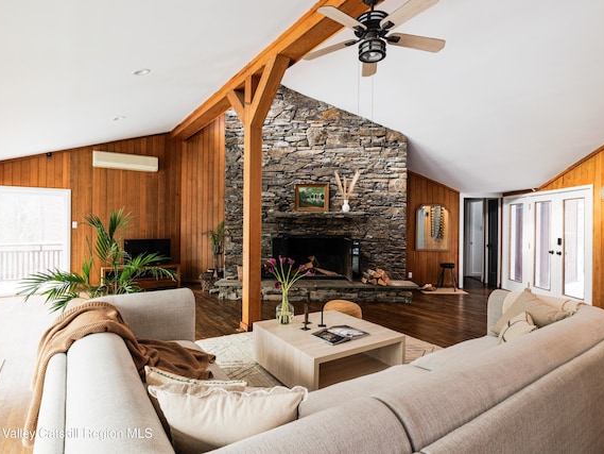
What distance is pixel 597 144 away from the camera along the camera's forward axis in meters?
4.80

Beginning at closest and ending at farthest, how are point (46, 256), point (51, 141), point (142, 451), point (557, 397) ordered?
point (142, 451) < point (557, 397) < point (51, 141) < point (46, 256)

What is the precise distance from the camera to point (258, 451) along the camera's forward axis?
78cm

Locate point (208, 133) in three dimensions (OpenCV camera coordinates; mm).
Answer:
(-1926, -1923, 7222)

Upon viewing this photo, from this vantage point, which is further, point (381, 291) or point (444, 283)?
point (444, 283)

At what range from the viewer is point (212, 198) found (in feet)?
23.7

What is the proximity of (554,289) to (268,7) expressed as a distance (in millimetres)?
5946

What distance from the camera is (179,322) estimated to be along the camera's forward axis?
251 cm

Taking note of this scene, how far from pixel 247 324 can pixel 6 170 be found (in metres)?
4.82

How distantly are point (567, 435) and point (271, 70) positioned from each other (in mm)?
3488

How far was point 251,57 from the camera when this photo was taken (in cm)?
384

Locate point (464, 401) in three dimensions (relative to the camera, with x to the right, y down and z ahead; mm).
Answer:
(494, 531, 1090)

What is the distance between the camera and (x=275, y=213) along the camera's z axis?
5.84 meters

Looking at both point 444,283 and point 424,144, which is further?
point 444,283

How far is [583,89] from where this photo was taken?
3730 mm

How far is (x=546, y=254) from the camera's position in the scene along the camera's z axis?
6099 mm

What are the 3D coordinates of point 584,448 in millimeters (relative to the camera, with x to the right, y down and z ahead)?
(1158, 906, 1481)

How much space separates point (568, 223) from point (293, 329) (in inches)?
201

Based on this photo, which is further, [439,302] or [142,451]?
[439,302]

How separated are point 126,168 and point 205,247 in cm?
210

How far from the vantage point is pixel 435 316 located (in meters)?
4.91

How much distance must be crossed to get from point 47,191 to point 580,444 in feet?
23.7

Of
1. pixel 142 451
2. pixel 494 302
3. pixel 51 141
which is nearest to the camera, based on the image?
pixel 142 451
